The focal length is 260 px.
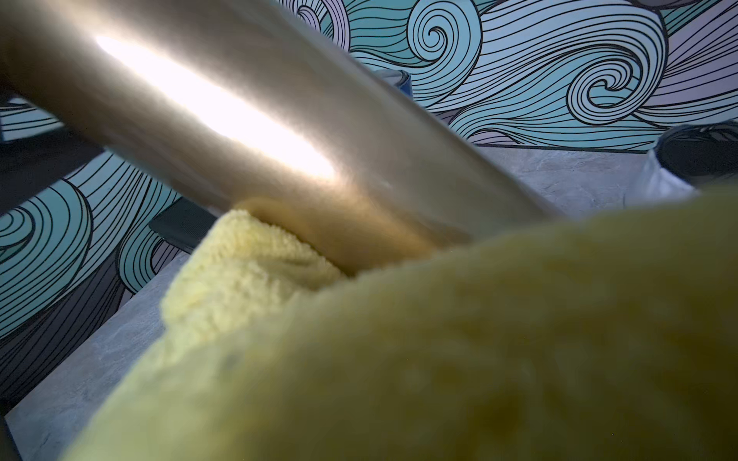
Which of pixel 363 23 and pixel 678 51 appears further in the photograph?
pixel 363 23

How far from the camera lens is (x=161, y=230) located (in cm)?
49.9

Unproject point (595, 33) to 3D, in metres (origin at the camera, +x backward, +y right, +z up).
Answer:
(-0.385, 0.346, 0.281)

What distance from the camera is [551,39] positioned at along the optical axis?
0.414 metres

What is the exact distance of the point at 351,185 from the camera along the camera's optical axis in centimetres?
7.8

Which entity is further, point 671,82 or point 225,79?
point 671,82

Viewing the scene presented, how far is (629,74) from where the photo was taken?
1.299ft

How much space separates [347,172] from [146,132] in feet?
0.213

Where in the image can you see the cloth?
(439, 341)

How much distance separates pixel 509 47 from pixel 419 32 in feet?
0.543

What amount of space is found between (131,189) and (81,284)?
0.588ft

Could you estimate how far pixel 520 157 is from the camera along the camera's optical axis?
0.488 meters

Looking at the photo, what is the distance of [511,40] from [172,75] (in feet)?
1.774

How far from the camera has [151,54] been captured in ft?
0.248

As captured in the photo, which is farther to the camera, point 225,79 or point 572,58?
point 572,58

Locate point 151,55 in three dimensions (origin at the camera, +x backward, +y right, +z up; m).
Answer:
(-0.076, -0.062, 0.047)

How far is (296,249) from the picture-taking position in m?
0.078

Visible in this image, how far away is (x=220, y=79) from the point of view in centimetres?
7.6
